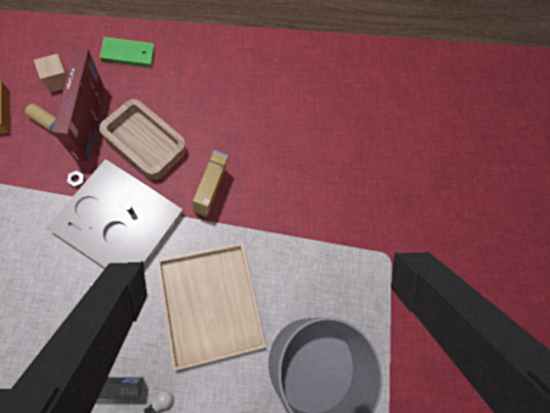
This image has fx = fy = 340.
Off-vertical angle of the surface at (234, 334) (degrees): 90
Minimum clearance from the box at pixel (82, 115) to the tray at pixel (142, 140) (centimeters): 1.5
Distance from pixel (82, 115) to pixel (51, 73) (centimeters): 9.9
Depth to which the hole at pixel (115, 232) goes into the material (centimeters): 1.2
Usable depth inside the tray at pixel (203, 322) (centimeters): 1.2
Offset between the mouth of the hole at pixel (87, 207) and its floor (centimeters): 0.5
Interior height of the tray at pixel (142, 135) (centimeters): 1.7
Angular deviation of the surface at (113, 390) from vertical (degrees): 90
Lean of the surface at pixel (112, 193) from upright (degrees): 90
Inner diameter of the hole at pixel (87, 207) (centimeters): 3.3
